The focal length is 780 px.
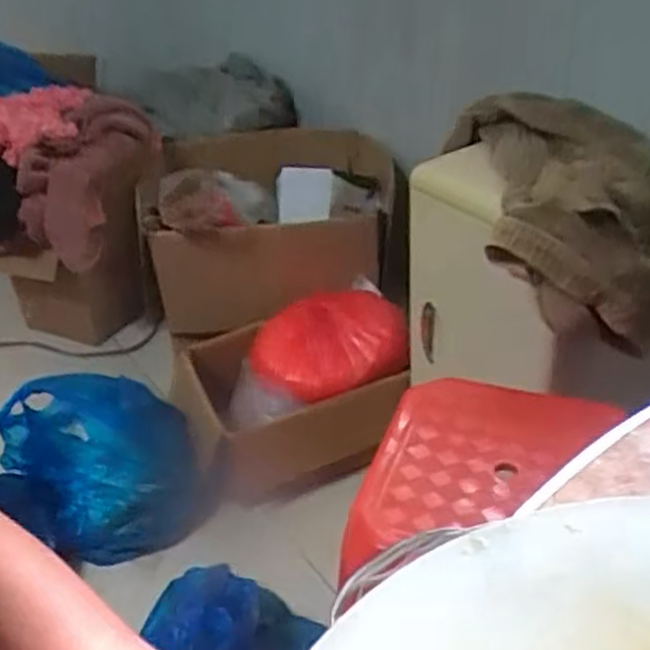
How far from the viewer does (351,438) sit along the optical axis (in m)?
1.365

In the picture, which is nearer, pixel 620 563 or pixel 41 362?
pixel 620 563

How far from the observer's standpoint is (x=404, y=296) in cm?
143.3

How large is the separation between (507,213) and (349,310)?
21.80 inches

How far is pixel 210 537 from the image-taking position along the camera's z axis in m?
1.459

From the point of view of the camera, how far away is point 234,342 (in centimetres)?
150.7

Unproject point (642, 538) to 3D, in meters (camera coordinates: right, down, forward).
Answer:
(0.160, 0.107, 0.388)

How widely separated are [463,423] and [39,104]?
111.4 cm

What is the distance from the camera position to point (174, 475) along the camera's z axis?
1.280 metres

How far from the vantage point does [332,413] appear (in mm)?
1340

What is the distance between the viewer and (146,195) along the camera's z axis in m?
1.479

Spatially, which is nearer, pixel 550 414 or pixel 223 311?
pixel 550 414

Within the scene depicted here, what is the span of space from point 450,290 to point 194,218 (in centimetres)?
50.3

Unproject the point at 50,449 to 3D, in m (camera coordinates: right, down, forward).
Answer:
(-0.446, 0.203, 1.264)

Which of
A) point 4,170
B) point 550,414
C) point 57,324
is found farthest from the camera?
point 57,324

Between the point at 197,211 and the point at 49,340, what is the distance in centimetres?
57.1

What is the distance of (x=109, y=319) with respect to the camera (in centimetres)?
171.3

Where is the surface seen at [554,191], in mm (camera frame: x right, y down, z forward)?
(263, -154, 897)

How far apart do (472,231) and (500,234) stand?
0.910ft

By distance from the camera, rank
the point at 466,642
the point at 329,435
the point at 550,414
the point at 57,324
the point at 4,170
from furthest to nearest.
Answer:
the point at 57,324, the point at 4,170, the point at 329,435, the point at 550,414, the point at 466,642

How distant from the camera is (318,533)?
1.449 metres

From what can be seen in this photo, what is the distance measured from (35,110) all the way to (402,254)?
805 millimetres

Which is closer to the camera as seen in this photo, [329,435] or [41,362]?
[329,435]
